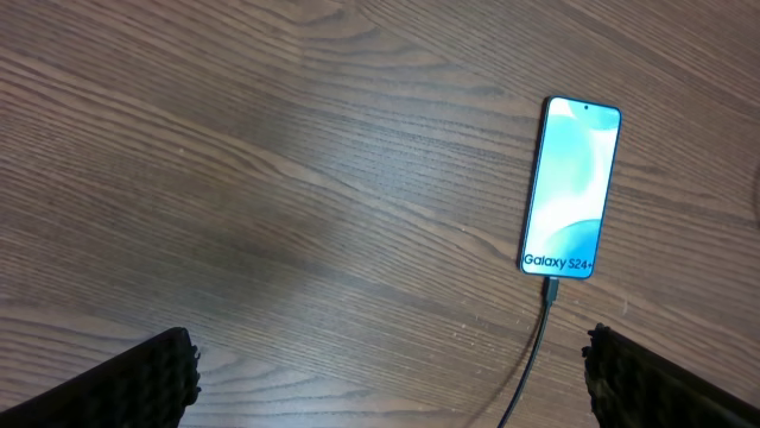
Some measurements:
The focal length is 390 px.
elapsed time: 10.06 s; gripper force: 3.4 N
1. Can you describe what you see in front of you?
A Galaxy S24+ phone with a bright blue and white screen lies on a brown wood-grain surface, with a black cable running from its bottom end. Two dark gripper fingers reach in from the lower left and lower right corners. Much of the surface is otherwise empty.
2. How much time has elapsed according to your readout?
The elapsed time is 10.06 s.
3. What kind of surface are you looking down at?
A brown wood-grain surface
4. How far must I push the gripper forward so the fingertips line up with the phone seen at (572, 187)? Tell me briefly.
9.7in ahead.
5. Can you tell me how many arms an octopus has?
Eight
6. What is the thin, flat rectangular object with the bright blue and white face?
A smartphone
7. How far apart sideways are the gripper tips and the phone seen at (572, 187), and in what direction? Tell me briefly.
Just about 6.7in to the right.
